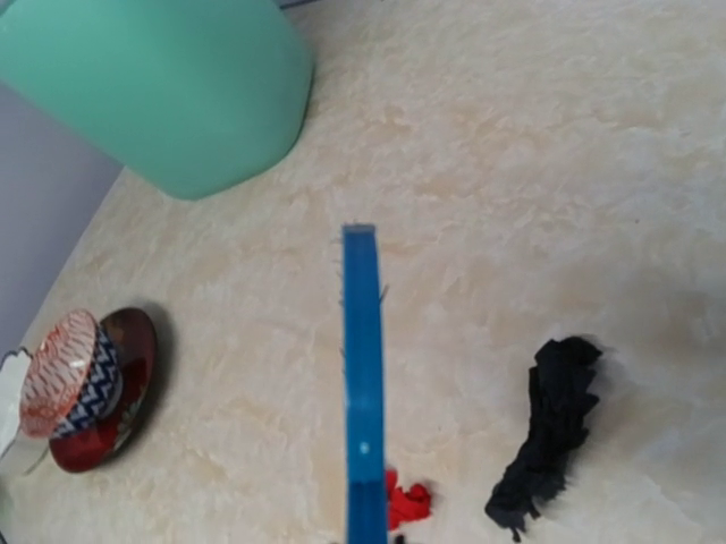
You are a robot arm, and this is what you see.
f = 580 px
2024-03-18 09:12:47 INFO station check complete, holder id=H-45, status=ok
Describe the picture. A long blue object is in front of a pale mottled surface with a green container, a patterned bowl, a dark red dish, and crumpled black and red pieces.
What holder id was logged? H-45
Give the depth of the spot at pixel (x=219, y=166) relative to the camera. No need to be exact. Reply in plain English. Estimated at 21 in.
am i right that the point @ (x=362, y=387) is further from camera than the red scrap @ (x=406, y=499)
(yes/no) no
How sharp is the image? Slightly soft and blurry.
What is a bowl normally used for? It is used for holding food or liquid.
